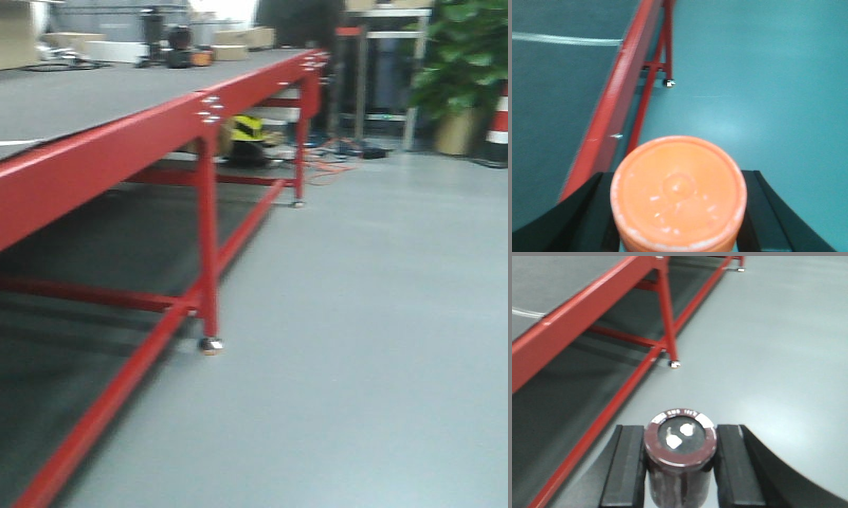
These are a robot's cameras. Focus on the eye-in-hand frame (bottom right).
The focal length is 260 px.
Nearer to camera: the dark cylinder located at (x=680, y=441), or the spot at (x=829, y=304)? The dark cylinder located at (x=680, y=441).
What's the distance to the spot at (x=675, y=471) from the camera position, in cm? 10.6 cm.
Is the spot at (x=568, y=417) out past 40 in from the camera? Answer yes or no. Yes.
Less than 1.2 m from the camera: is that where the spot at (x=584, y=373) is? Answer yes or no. No.
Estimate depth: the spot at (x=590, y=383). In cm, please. 154.3 cm.
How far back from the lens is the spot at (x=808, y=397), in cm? 137.7 cm.
